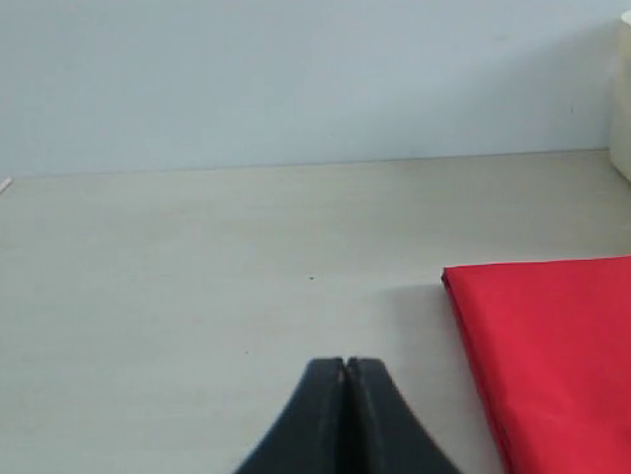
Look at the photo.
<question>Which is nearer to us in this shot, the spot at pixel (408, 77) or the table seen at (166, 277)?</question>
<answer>The closer one is the table seen at (166, 277).</answer>
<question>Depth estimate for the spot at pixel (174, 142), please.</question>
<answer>Looks like 27.2 inches.</answer>
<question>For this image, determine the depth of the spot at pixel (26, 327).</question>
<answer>The camera is 19.0 inches from the spot at pixel (26, 327).</answer>
